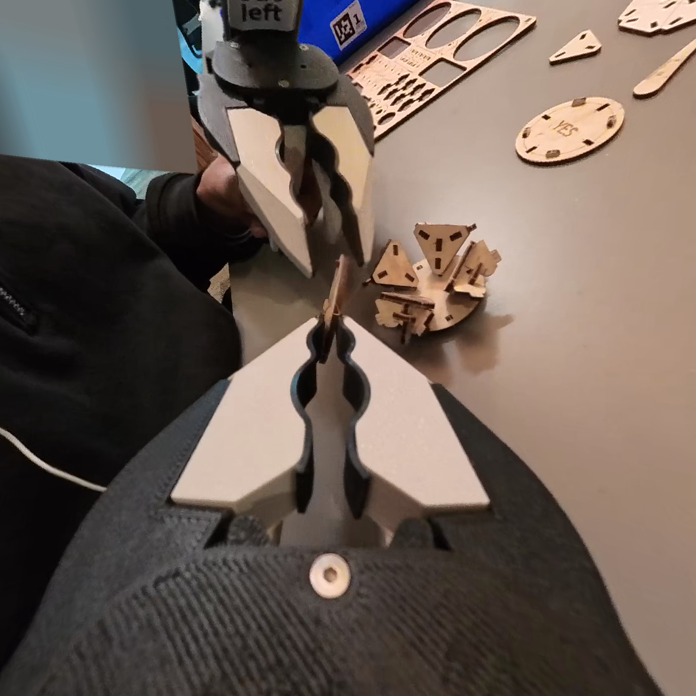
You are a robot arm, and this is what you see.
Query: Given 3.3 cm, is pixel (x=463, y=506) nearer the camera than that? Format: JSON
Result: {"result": false}
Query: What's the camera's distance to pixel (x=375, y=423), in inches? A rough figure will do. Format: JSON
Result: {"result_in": 3}
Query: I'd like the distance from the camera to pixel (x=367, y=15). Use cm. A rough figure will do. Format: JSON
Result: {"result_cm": 41}
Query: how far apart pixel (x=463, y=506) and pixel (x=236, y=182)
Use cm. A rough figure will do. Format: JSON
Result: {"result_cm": 23}
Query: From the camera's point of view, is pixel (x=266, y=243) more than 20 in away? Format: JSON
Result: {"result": false}
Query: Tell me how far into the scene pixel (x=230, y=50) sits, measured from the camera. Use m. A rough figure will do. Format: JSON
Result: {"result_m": 0.19}
